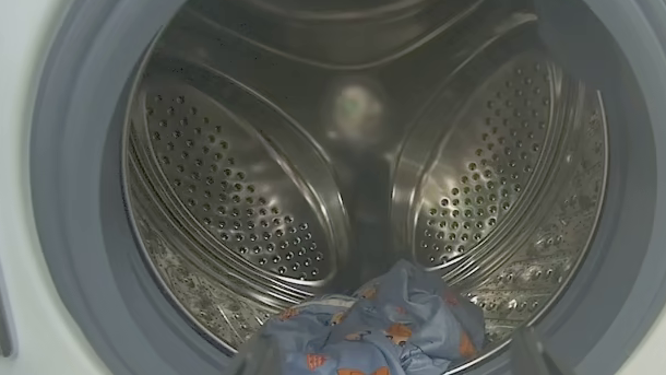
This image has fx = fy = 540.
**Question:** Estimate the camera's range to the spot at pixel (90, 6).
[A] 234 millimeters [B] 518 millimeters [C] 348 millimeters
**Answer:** A

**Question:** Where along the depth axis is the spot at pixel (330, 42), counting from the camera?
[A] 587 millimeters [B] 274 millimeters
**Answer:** A

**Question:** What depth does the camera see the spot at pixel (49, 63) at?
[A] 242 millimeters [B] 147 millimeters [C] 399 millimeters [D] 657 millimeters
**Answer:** A

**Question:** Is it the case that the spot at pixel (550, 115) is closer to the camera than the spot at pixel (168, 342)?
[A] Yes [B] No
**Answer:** B

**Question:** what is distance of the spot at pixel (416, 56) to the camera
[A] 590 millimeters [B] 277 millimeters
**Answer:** A

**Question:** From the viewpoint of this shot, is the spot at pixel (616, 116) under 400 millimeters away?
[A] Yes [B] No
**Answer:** A

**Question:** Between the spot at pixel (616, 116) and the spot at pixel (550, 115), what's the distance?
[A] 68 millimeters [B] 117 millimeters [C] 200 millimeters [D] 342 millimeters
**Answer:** D

